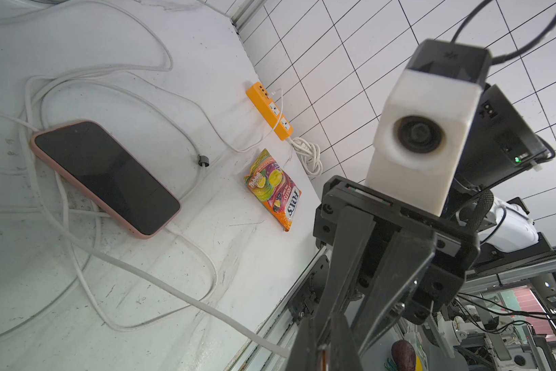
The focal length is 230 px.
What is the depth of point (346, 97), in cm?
68.2
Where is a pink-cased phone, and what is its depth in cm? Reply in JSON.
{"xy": [46, 159], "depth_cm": 24.5}
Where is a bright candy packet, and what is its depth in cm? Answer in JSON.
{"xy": [268, 181], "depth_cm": 51.4}
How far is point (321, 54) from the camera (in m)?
0.68
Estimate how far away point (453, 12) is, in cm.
55.5
